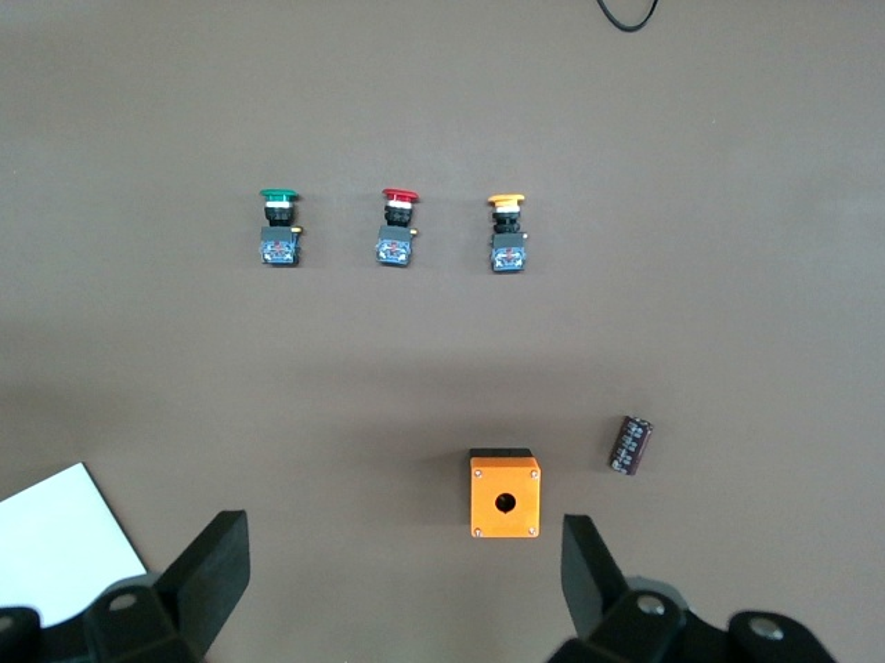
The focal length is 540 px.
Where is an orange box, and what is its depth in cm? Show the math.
Position in the image: (505, 475)
Opposite edges: (505, 449), (505, 536)
Span in the image = 536 - 449 = 87 px
Real span: about 9.4 cm
Distance from the camera = focal length * real span / span in the image = 540 * 9.4 / 87 = 58.3 cm
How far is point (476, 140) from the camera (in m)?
0.581
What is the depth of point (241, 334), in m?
0.609
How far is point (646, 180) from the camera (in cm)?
58.6
